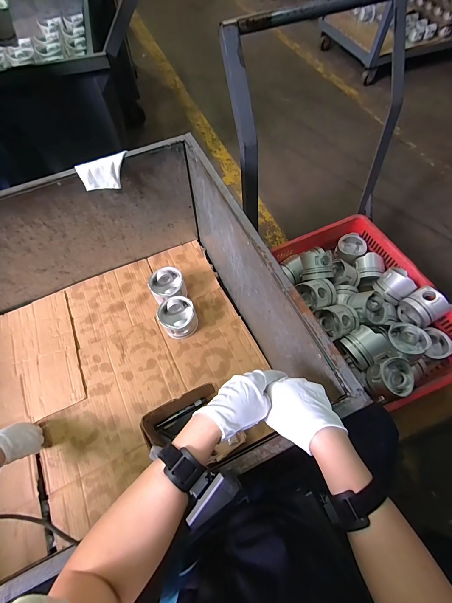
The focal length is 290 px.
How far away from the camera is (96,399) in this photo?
78.8 centimetres

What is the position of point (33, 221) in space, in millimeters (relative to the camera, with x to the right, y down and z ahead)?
(-493, -206, 733)

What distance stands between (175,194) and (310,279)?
1.712ft

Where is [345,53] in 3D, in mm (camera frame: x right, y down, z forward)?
(883, -1831, 2171)

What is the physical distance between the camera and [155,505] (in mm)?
319

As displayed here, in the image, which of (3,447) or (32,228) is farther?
(32,228)

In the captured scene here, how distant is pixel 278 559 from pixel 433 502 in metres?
0.84

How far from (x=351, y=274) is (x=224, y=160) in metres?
1.13

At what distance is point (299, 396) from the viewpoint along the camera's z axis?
0.40 meters

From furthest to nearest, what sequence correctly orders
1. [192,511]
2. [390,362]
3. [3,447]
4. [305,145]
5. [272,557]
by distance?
[305,145] → [390,362] → [3,447] → [272,557] → [192,511]

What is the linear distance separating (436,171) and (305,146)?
755mm

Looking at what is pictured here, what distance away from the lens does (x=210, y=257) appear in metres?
1.02

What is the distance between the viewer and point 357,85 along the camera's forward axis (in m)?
2.11

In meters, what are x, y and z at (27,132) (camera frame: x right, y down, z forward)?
(-0.739, -0.627, 1.068)

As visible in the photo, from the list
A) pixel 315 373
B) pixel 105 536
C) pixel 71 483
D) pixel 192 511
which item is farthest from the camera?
pixel 71 483

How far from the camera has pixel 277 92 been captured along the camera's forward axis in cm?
209.5

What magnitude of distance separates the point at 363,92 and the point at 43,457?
2772 millimetres

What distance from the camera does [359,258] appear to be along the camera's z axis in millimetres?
1076

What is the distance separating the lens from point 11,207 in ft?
2.24

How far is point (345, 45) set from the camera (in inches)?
84.78

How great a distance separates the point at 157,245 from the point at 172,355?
390 mm

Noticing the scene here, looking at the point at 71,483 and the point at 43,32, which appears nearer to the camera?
the point at 71,483

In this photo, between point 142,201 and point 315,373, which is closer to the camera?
point 315,373
